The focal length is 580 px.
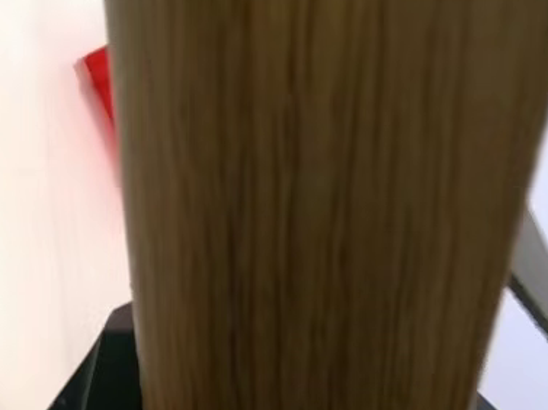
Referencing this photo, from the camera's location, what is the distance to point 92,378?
0.209ft

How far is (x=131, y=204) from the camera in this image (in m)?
0.055

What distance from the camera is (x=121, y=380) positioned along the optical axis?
0.209 ft

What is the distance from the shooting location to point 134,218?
0.054 meters

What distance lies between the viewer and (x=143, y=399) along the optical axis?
5.7cm
